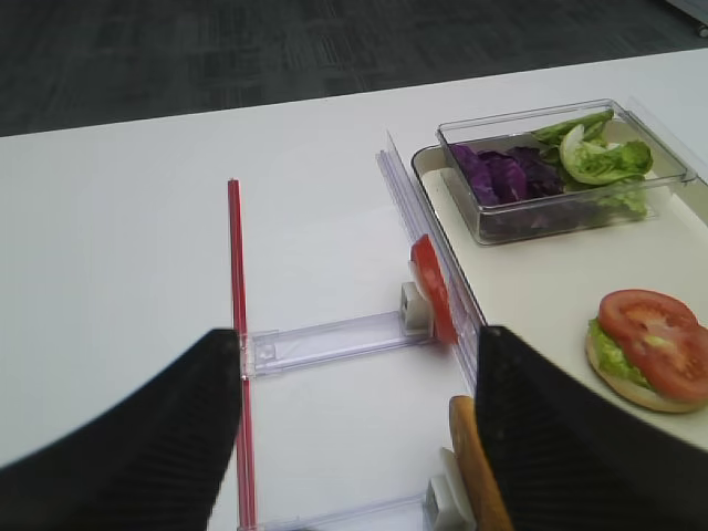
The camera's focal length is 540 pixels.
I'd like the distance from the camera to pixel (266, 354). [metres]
0.417 m, roughly.
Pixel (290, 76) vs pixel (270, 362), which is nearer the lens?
It's pixel (270, 362).
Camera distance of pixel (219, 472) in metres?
0.106 m.
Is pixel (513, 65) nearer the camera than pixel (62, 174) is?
No
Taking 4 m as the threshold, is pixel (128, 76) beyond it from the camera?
No
